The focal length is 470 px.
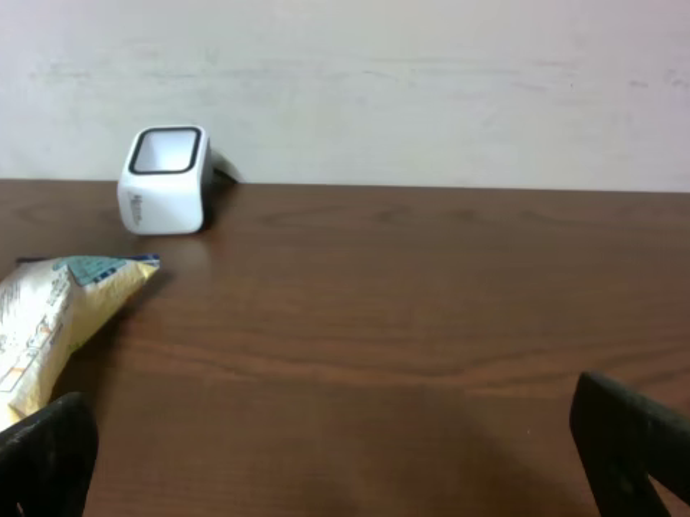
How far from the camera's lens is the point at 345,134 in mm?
566

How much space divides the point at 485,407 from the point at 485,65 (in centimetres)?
37.9

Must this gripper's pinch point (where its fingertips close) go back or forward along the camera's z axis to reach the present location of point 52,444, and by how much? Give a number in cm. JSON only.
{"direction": "back", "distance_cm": 2.2}

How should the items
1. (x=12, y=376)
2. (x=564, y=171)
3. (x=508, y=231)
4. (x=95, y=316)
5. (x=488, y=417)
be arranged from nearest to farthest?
1. (x=12, y=376)
2. (x=488, y=417)
3. (x=95, y=316)
4. (x=508, y=231)
5. (x=564, y=171)

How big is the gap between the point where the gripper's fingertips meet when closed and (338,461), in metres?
0.191

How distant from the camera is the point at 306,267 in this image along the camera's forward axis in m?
0.440

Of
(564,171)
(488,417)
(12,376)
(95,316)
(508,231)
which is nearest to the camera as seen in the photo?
(12,376)

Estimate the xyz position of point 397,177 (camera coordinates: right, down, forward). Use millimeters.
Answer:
(66, -103, 593)

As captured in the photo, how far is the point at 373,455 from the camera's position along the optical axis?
27.1 centimetres

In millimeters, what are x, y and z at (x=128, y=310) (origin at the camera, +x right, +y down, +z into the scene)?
(-182, 44, 384)

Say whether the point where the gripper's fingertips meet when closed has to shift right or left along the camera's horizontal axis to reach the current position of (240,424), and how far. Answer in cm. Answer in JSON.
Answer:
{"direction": "left", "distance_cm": 6.0}

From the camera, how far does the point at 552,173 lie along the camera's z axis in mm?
580

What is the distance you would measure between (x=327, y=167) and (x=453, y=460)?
0.405 meters

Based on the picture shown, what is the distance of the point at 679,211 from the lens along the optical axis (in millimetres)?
541

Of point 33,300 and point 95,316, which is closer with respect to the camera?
point 33,300

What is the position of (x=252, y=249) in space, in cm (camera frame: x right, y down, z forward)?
(-9.4, -1.0, 46.8)

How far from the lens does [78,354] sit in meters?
0.340

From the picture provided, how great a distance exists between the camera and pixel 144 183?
0.461m

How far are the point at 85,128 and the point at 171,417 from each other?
1.478 feet

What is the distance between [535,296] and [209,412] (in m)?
0.277

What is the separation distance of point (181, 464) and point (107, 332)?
14.8 centimetres

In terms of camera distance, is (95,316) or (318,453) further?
(95,316)

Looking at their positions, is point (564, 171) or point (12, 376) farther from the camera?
point (564, 171)

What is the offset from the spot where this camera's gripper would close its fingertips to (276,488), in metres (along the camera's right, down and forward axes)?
(-0.032, 0.091, 0.157)

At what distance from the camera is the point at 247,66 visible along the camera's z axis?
0.528 meters

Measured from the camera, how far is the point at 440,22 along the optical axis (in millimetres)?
494

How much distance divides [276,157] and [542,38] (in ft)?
1.068
